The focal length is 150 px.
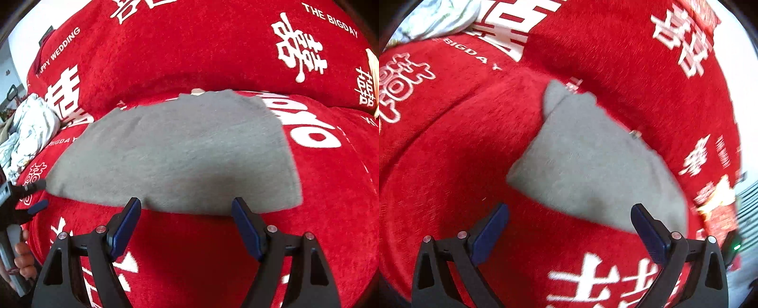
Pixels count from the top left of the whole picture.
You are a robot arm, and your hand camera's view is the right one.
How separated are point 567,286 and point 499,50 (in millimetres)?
501

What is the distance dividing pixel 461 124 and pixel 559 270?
0.18m

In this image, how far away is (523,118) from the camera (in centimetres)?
17.9

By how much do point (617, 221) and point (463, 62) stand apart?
1.229 feet

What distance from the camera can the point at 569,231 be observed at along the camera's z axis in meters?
0.13

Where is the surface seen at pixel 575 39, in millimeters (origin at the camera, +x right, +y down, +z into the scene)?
(13, -302, 266)

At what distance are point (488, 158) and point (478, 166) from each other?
13 millimetres

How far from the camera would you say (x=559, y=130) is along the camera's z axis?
18.6cm

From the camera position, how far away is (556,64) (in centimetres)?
32.5

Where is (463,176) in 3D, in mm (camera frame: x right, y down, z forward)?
(-95, 13, 104)

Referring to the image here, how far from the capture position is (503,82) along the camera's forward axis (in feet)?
0.77

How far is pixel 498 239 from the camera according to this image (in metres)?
0.10

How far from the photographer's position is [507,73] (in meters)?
0.27

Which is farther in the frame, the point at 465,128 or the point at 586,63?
the point at 586,63

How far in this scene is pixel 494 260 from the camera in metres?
0.08

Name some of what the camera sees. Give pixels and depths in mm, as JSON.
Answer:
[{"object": "grey garment", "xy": [592, 163], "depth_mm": 191}]

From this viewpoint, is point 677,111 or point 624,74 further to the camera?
point 677,111

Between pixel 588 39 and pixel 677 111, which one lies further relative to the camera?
pixel 677 111
